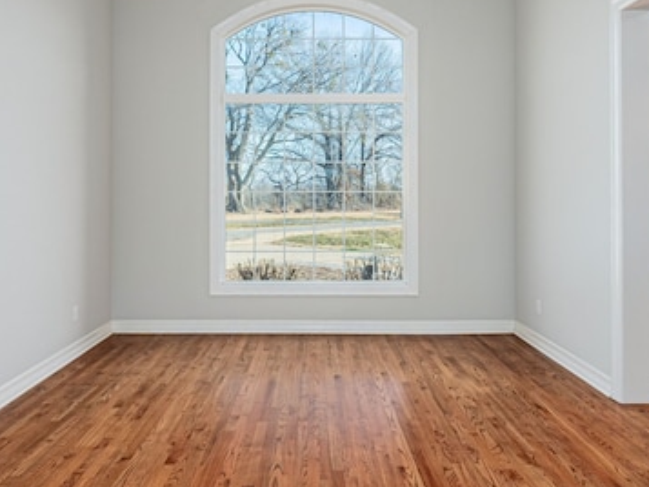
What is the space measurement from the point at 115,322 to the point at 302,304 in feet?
5.41

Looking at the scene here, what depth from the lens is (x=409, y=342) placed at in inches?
207

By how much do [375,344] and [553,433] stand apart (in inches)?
82.2

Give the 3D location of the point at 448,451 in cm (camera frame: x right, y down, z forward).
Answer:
(58, 97, 300)

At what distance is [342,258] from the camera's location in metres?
5.64

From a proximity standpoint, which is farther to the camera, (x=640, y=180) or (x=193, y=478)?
(x=640, y=180)

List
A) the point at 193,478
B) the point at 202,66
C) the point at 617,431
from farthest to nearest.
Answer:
1. the point at 202,66
2. the point at 617,431
3. the point at 193,478

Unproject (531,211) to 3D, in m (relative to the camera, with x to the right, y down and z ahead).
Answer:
(1.69, -0.27, 5.07)

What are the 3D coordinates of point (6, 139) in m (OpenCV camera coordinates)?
(-1.84, -0.61, 3.51)

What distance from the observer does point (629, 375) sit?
3.66 metres

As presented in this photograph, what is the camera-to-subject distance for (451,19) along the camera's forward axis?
5.36 metres

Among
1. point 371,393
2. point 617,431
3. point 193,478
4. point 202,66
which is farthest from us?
point 202,66

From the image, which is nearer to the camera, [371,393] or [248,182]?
[371,393]

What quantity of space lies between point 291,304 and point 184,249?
3.48ft

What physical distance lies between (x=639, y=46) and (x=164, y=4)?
3.81 m

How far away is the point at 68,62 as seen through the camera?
4375 millimetres

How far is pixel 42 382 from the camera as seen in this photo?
159 inches

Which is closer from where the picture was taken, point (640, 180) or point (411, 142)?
point (640, 180)

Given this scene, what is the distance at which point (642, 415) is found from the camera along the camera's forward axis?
11.5 feet

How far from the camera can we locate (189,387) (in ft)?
13.1

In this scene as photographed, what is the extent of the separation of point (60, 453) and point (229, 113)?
11.1 ft

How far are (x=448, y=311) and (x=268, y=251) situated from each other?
169cm

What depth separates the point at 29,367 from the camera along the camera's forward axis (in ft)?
12.9
